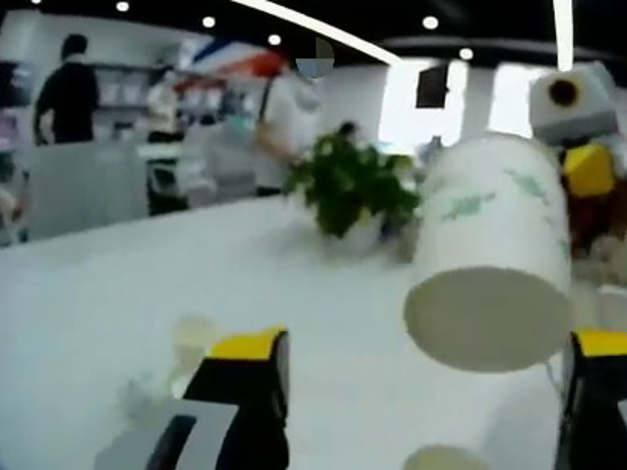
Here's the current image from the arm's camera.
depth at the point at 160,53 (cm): 397
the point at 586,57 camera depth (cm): 275
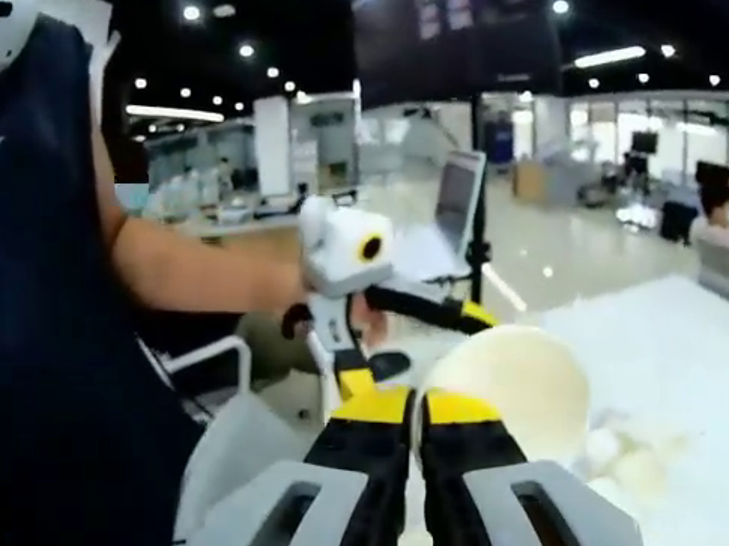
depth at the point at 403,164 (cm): 562
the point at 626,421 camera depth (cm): 31
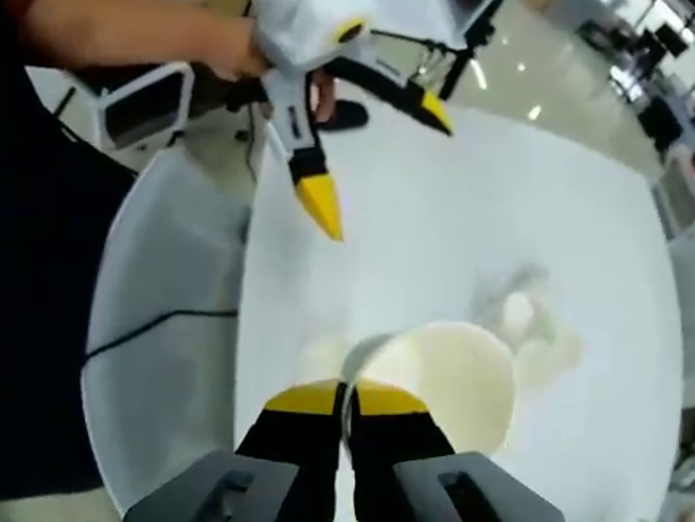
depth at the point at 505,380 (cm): 10
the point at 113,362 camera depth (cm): 23
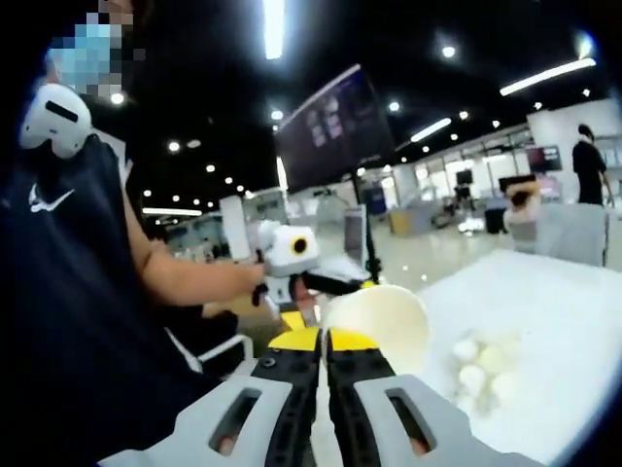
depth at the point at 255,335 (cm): 93
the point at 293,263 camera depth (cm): 28
